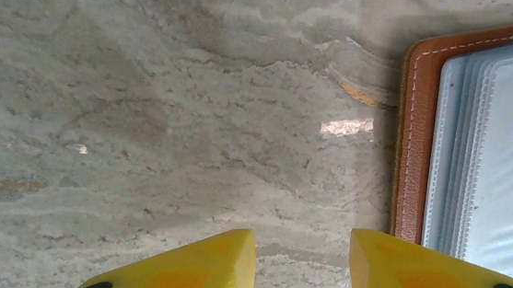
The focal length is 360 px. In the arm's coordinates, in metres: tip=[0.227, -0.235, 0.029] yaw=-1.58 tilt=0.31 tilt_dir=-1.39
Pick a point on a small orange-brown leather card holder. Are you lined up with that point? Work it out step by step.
Small orange-brown leather card holder: at (411, 167)
Going straight down, the gripper lands at: (284, 208)
Offset right in the image ~ 0.036 m
Offset up in the image ~ 0.012 m
Image right, in the arm's axes = (cos(yaw), sin(yaw)) = (cos(-1.58), sin(-1.58)) = (-0.009, -1.000)
Image up, in the arm's axes = (-sin(yaw), cos(yaw)) = (1.000, -0.009)
Move = offset right * image right + offset up * image up = 0.036 * (-0.009, -1.000) + 0.012 * (1.000, -0.009) = (0.012, -0.036) m
Goal = tip + move = (0.227, -0.235) + (0.012, -0.036) = (0.239, -0.271) m
Length of the move = sqrt(0.012**2 + (-0.036)**2) = 0.038 m
Lined up (within 0.02 m)? 0.038 >= 0.02, so no
